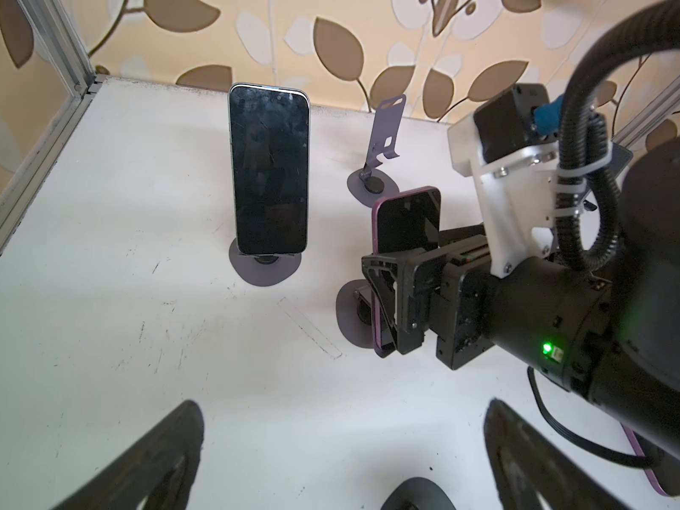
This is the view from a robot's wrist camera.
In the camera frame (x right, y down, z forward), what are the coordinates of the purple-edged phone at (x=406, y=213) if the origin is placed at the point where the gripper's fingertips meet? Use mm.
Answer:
(53, -83, 149)
